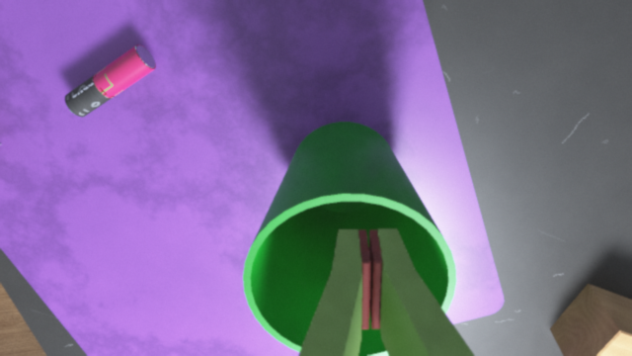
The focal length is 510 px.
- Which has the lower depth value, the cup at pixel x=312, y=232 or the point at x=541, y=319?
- The cup at pixel x=312, y=232
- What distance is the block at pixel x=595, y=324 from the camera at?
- 30.6 cm
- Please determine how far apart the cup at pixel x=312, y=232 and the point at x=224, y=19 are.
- 12.0 cm
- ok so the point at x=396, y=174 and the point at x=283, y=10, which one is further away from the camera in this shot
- The point at x=283, y=10
